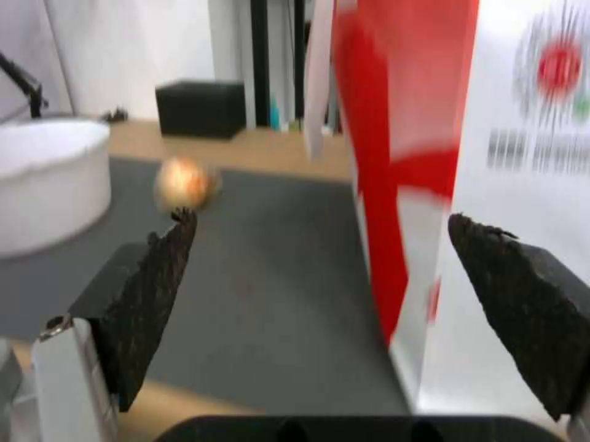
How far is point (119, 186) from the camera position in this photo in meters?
0.58

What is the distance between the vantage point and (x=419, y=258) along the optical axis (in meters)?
0.21

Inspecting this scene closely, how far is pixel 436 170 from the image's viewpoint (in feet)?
0.62

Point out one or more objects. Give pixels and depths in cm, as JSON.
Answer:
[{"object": "bag", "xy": [480, 153], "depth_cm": 17.9}]

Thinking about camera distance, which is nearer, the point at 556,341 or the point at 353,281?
the point at 556,341

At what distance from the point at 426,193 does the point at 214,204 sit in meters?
0.39

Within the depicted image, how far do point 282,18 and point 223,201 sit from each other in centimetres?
95.9

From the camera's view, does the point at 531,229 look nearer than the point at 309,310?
Yes

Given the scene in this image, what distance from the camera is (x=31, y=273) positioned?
0.40 m

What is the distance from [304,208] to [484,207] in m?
0.33

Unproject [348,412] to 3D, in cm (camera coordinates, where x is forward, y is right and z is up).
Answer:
(24.0, 4.2, -11.8)

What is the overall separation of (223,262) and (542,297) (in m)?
0.36

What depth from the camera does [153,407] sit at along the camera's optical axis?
0.832ft

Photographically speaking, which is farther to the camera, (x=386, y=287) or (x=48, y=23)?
(x=48, y=23)

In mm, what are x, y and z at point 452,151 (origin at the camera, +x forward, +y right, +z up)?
(181, 95, 31)

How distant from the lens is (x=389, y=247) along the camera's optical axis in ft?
0.78

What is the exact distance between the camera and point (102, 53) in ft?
3.03

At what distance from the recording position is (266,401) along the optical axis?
25.1 cm
